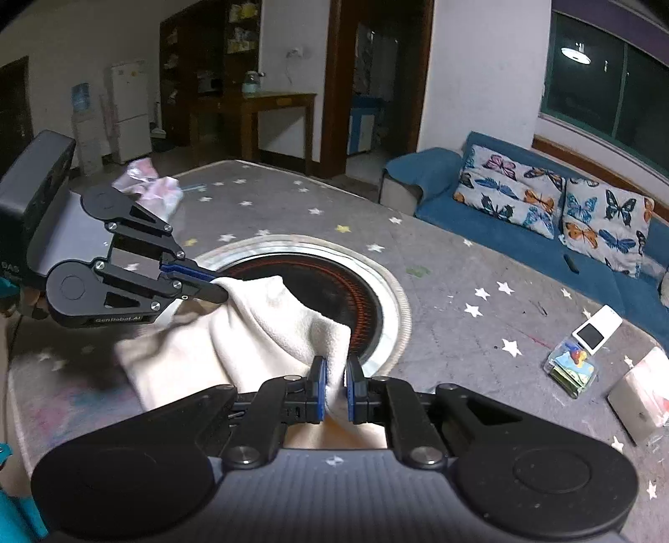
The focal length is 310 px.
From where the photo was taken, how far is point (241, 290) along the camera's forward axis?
214 millimetres

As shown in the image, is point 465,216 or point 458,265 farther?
point 465,216

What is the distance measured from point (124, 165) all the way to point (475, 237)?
408.4cm

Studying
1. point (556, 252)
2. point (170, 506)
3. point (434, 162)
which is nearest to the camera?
point (170, 506)

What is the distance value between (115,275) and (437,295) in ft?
1.188

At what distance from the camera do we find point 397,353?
0.315 meters

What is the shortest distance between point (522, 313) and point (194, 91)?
4.293 m

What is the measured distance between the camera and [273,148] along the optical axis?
276.9 cm

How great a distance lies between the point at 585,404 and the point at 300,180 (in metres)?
0.696

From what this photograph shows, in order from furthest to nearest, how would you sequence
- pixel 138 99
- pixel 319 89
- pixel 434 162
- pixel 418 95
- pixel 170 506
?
1. pixel 138 99
2. pixel 319 89
3. pixel 418 95
4. pixel 434 162
5. pixel 170 506

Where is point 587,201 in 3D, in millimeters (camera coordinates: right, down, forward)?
(1432, -494, 1268)

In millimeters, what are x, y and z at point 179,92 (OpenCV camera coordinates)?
(-2104, -2670, 3212)

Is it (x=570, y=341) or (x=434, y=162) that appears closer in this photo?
(x=570, y=341)

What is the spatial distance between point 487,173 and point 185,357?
5.992ft

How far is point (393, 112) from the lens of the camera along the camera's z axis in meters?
3.429

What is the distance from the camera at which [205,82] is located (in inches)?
120.58

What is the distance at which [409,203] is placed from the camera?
136.5 centimetres

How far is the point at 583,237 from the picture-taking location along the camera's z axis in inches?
50.60

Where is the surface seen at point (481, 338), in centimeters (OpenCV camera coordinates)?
(17.4, 5.9, 33.6)

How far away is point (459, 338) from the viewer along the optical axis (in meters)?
0.334

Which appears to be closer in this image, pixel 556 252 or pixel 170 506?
pixel 170 506

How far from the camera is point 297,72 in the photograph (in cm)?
222.2

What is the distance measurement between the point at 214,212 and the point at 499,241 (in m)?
1.192
